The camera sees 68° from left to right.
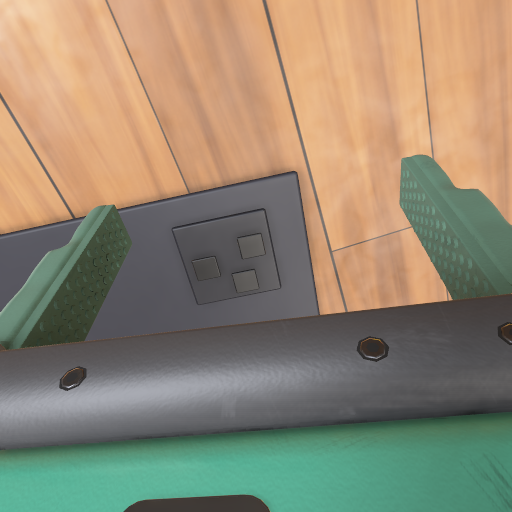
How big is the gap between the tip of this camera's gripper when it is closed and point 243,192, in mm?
227

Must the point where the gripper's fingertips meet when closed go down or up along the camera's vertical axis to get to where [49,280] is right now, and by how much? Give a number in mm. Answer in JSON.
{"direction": "down", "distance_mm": 28}

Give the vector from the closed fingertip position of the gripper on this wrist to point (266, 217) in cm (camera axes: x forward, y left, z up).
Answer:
(23.3, -1.1, 1.8)

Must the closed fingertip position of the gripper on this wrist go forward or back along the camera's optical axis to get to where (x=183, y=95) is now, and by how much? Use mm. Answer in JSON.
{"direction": "forward", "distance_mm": 187}

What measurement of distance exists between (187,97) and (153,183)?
0.288 ft

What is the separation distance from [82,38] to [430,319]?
1.181ft

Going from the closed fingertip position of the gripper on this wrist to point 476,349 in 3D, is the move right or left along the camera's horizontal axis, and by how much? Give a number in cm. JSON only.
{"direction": "right", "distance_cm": 3.2}

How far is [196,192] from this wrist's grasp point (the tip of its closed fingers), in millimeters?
235

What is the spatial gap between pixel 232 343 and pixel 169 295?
374 mm

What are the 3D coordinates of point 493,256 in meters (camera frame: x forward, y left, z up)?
(0.088, -0.055, 0.000)

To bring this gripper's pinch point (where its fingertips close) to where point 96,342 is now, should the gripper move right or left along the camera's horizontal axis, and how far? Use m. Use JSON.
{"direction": "left", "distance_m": 0.030}

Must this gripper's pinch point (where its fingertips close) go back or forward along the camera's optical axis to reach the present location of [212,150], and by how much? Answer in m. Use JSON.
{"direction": "forward", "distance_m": 0.211}

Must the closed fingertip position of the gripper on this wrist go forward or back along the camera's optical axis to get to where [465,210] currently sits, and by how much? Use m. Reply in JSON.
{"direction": "back", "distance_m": 0.048}

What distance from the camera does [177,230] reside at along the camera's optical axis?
15.13 inches

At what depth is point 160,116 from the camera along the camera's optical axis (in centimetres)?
34.5

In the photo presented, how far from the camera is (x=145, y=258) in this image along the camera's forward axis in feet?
1.322

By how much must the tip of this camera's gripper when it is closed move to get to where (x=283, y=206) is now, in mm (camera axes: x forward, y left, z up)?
(232, -28, 29)

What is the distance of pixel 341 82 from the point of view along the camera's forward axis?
0.340 metres

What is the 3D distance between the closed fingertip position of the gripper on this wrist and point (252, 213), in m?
0.230

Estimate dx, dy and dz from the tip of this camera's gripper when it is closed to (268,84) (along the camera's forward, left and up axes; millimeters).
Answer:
(186, -11, 132)
